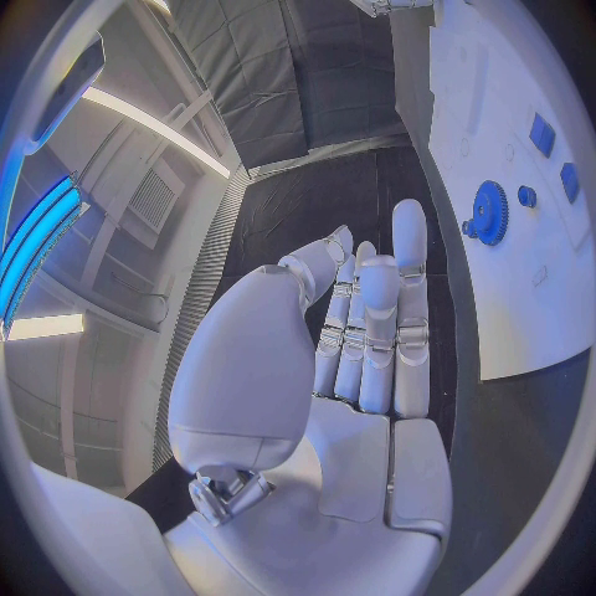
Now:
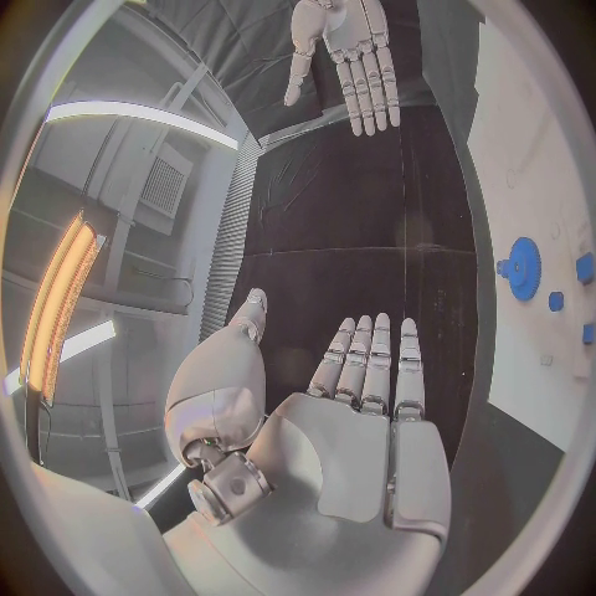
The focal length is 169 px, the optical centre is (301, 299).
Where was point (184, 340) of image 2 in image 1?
[153, 359]
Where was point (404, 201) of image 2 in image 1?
[378, 230]
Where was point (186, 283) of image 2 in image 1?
[162, 300]
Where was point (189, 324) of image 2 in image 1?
[159, 342]
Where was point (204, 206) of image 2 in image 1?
[189, 228]
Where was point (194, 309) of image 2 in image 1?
[166, 327]
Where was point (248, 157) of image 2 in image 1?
[237, 186]
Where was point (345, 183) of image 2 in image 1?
[324, 213]
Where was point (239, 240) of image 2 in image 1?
[219, 262]
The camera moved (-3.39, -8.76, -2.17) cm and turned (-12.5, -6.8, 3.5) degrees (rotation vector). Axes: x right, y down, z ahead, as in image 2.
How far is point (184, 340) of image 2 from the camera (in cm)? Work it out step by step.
In image 1: (153, 359)
Lens distortion: too large to triangulate
Estimated depth ≈ 139.7 cm
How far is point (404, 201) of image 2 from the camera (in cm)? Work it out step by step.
In image 1: (378, 230)
Lens distortion: too large to triangulate
Estimated depth ≈ 63.8 cm
